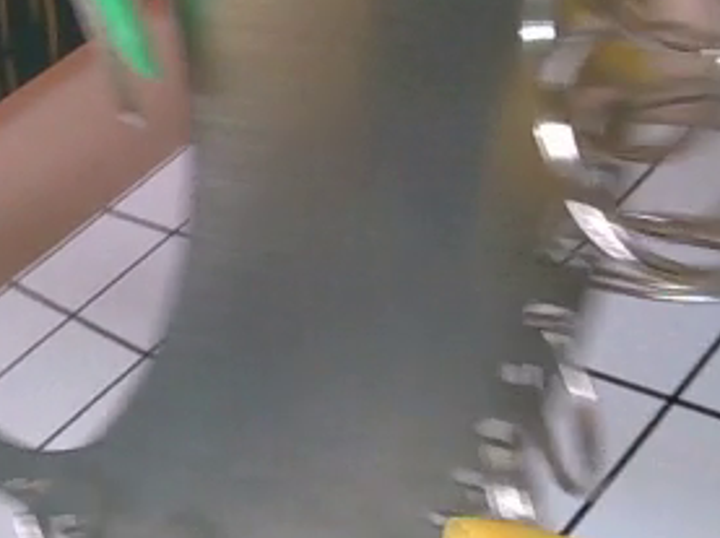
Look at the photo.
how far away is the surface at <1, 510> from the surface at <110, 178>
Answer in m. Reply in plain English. The surface at <1, 510> lies at a distance from the surface at <110, 178> of about 0.384 m.
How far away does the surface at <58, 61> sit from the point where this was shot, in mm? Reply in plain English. Measured from the camera, the surface at <58, 61> is 841 mm away.
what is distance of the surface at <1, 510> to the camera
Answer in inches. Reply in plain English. The distance between the lens and the surface at <1, 510> is 22.5 in.
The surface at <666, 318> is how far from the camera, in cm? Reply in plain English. Seen from the camera, the surface at <666, 318> lies at a depth of 52.8 cm.
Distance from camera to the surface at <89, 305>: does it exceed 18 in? yep
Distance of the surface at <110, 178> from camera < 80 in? yep
